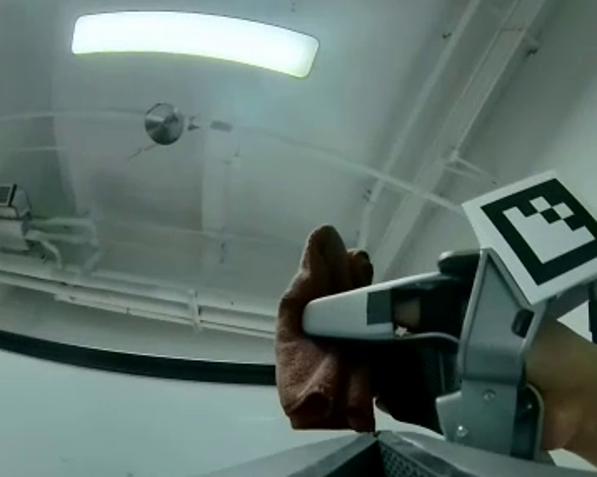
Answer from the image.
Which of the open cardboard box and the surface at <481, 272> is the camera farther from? no open cardboard box in view
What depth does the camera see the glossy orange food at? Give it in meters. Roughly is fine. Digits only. not in view
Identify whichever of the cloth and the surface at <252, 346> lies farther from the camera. surface at <252, 346>
